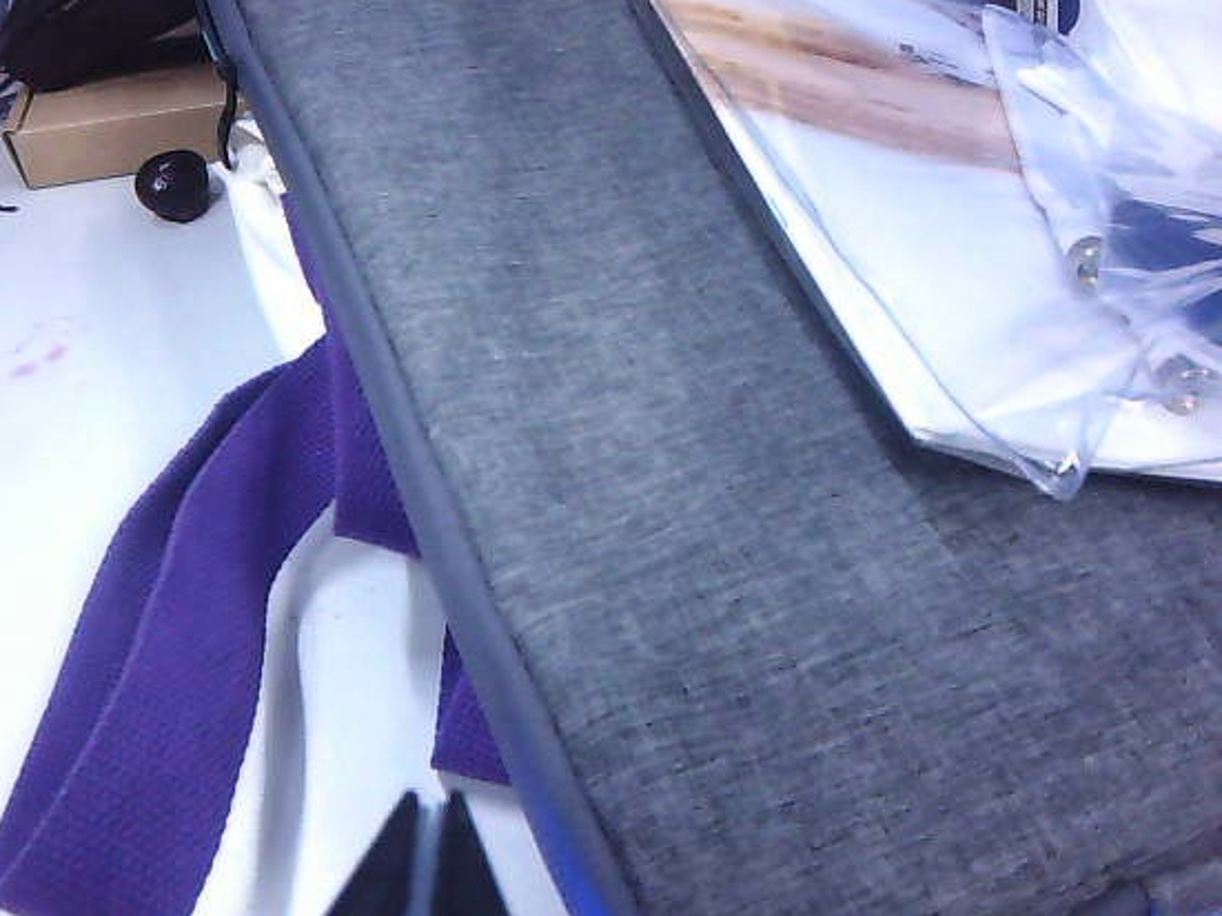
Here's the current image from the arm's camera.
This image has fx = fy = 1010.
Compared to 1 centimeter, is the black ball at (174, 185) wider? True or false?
True
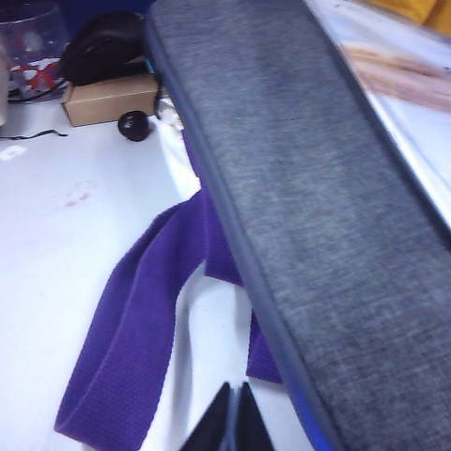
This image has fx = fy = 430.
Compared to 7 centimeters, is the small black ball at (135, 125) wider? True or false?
False
